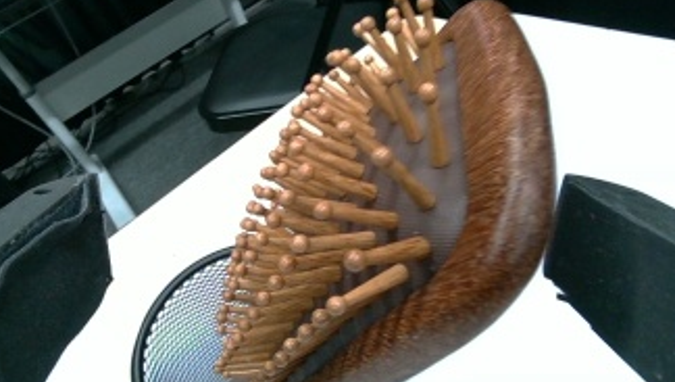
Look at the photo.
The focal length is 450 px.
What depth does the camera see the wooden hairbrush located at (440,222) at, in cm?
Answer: around 7.3 centimeters
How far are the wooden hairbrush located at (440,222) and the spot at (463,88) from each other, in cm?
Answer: around 2.8 centimeters
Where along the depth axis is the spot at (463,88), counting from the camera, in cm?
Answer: around 8.6 centimeters
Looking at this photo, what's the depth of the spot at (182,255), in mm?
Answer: around 352 millimeters
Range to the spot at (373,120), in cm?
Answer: around 9.1 centimeters
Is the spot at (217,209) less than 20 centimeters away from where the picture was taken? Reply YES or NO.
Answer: NO
